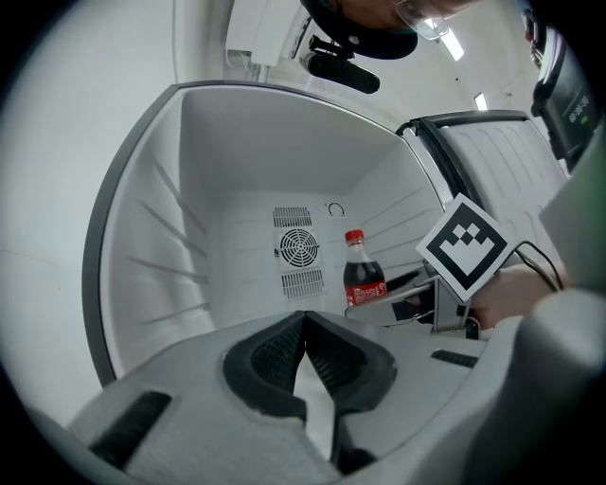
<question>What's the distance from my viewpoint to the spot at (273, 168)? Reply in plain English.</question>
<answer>In camera coordinates, the spot at (273, 168) has a depth of 26.3 cm.</answer>
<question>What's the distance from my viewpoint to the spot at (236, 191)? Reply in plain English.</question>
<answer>In camera coordinates, the spot at (236, 191) has a depth of 29.1 cm.</answer>
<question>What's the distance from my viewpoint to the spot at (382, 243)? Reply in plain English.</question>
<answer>In camera coordinates, the spot at (382, 243) has a depth of 30.0 cm.</answer>
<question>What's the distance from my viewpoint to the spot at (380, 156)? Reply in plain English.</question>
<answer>In camera coordinates, the spot at (380, 156) has a depth of 26.9 cm.</answer>
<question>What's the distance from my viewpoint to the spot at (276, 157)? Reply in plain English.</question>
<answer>In camera coordinates, the spot at (276, 157) has a depth of 24.3 cm.</answer>
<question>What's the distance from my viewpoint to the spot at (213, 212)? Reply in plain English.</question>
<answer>In camera coordinates, the spot at (213, 212) has a depth of 26.6 cm.</answer>
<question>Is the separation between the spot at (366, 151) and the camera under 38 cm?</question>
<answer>Yes</answer>
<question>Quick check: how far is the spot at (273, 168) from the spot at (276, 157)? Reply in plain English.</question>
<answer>A string stretched from the spot at (273, 168) to the spot at (276, 157) would measure 2.5 cm.</answer>
